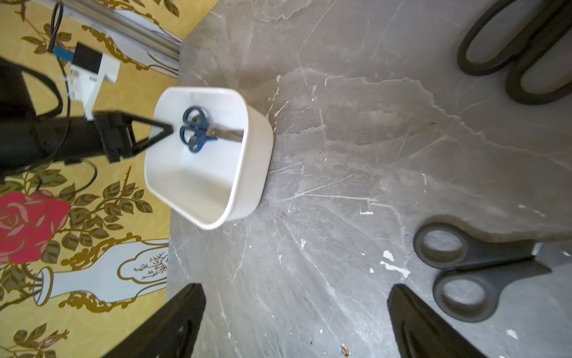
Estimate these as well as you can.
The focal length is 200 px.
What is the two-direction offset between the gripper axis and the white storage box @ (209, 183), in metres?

0.143 metres left; 0.073 metres down

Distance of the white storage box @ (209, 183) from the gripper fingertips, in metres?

roughly 0.294 metres

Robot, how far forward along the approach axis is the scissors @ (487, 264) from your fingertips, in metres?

roughly 0.039 metres

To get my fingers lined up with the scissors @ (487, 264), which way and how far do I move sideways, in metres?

0.136 metres right

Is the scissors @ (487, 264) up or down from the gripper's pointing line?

down

